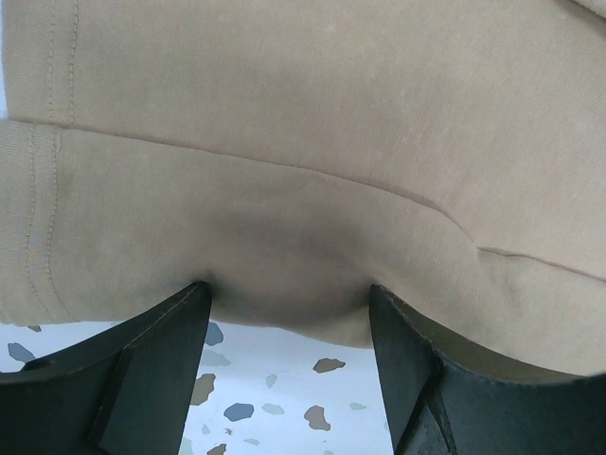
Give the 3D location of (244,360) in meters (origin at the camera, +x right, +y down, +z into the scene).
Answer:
(-0.031, 0.062, 0.176)

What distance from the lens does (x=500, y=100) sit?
0.136 m

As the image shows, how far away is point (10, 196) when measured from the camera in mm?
137

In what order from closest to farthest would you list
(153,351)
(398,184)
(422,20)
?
(153,351)
(422,20)
(398,184)

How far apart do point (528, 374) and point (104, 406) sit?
78 mm

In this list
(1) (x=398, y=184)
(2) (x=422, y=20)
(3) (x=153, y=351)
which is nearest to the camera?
(3) (x=153, y=351)

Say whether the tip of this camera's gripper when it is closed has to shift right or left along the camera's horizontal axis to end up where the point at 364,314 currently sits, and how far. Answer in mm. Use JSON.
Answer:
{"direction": "right", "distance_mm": 32}

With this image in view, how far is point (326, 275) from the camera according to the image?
152mm

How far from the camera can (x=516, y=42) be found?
0.129 metres

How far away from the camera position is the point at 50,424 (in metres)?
0.056

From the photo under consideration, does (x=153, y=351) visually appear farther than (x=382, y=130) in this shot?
No

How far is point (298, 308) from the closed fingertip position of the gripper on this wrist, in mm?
12

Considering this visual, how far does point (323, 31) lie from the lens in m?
0.125

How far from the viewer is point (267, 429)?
0.193 m

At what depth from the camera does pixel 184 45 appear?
0.125 m

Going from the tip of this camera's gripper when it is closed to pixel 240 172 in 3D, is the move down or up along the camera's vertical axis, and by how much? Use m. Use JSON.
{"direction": "up", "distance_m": 0.047}

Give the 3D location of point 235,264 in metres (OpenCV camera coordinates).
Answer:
(-0.030, 0.014, 0.149)

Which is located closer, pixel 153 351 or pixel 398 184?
pixel 153 351

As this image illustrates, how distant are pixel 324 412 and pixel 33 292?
14.4 cm

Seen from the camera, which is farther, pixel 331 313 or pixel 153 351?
pixel 331 313

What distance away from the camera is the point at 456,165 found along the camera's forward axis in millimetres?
144

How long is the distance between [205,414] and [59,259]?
0.104 m

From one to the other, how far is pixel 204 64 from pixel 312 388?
152 millimetres

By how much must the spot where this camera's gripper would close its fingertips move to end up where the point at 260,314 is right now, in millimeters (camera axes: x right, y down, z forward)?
(-13, 12, 11)

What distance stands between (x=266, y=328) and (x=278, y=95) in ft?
0.330

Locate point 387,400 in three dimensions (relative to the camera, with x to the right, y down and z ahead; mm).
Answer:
(25, 54, 117)

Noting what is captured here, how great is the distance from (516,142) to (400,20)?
0.064 metres
